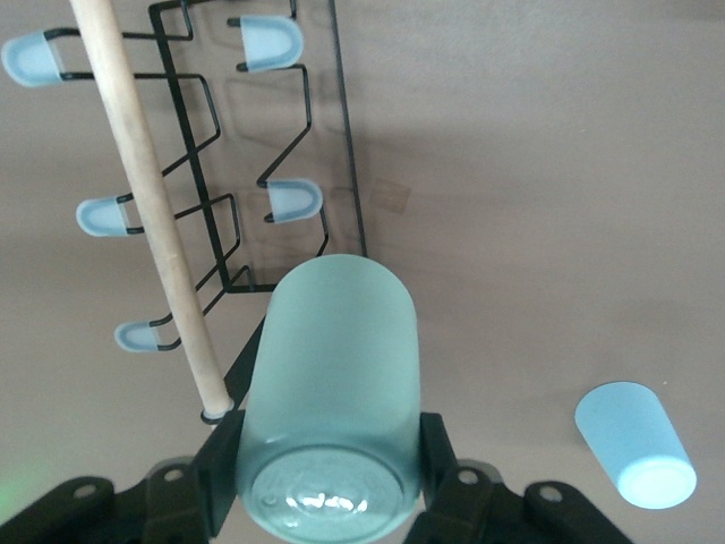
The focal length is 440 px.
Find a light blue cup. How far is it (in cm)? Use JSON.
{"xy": [623, 422], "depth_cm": 36.8}
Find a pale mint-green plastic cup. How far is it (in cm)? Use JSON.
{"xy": [329, 469], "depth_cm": 12.0}
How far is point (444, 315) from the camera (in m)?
0.391
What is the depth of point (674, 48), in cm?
29.0
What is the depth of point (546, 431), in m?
0.432
